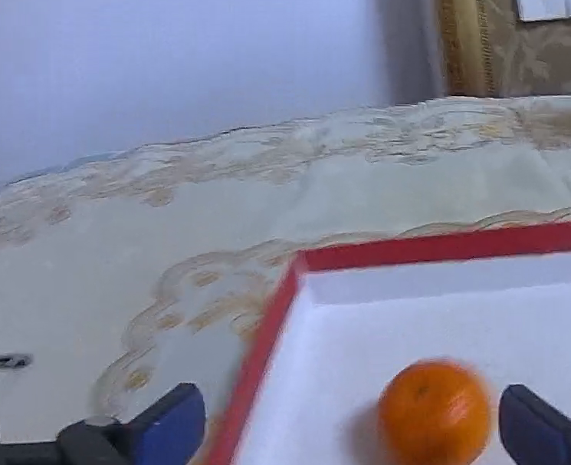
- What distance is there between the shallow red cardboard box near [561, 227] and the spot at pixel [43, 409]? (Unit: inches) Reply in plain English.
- They're about 11.7 inches apart.
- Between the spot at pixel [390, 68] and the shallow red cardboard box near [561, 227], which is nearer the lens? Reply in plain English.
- It looks like the shallow red cardboard box near [561, 227] is nearer.
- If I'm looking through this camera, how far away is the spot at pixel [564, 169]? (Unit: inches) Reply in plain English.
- Estimated at 16.1 inches.
